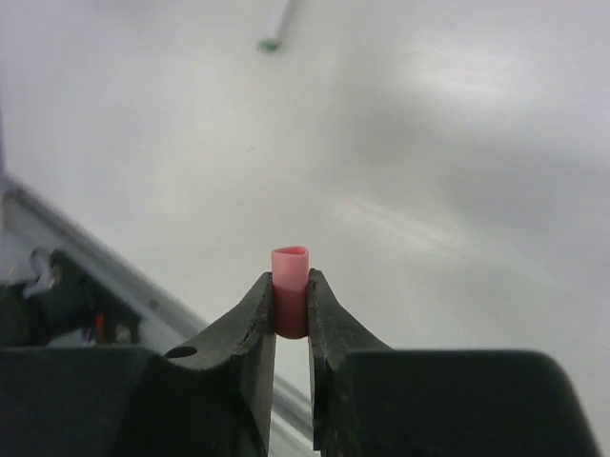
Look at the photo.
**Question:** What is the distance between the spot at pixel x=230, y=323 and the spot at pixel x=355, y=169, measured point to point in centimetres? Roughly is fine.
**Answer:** 16 centimetres

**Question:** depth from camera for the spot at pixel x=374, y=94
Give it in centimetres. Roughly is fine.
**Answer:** 22 centimetres

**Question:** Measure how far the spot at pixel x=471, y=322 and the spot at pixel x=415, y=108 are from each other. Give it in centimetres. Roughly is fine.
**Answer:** 12 centimetres

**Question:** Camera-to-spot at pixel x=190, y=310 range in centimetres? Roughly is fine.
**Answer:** 36 centimetres

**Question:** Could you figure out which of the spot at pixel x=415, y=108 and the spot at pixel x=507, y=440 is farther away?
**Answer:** the spot at pixel x=415, y=108

